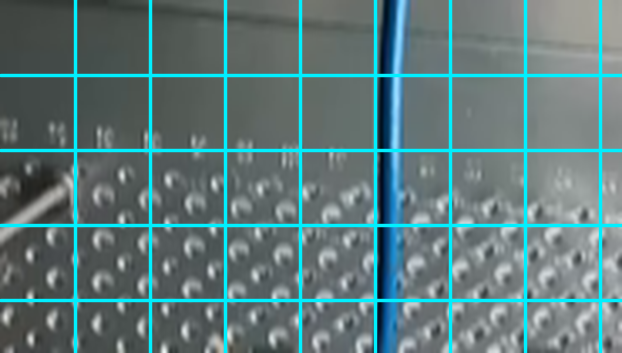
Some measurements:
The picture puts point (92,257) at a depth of 459 mm.
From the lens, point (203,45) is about 436 mm away.
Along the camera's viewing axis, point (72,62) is 441 mm out.
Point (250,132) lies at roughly 443 mm from the camera.
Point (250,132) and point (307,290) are 75 mm apart.
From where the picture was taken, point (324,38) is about 432 mm away.
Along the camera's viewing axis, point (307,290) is 456 mm out.
